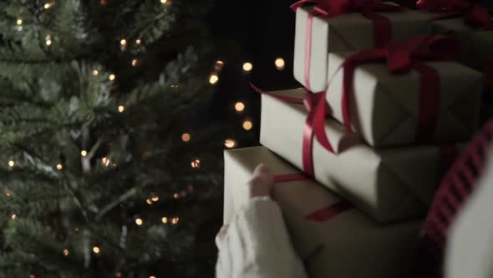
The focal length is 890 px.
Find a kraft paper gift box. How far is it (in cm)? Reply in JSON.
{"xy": [355, 162], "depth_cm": 129.0}
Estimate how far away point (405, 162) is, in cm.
125.3
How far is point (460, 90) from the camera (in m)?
1.259
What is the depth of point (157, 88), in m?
1.567
